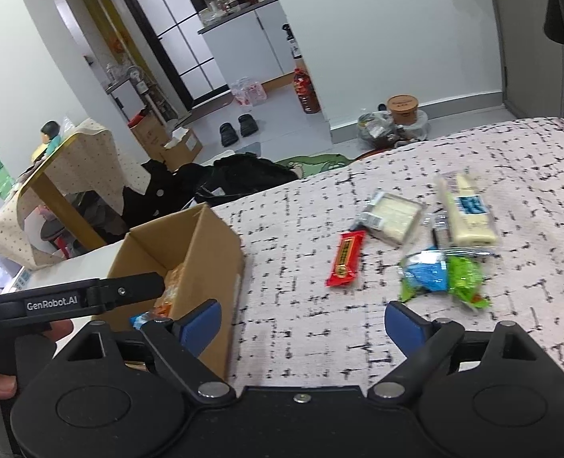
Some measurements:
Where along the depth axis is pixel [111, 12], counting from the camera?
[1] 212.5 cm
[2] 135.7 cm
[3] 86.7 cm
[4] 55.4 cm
1
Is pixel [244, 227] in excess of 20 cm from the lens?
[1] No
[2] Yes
2
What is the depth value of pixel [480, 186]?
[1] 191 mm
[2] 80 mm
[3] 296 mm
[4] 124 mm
3
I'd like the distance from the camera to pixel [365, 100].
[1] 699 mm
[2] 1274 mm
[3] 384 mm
2
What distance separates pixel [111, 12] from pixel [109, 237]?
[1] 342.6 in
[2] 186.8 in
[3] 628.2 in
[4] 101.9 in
4
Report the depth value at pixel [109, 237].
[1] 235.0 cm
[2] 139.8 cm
2
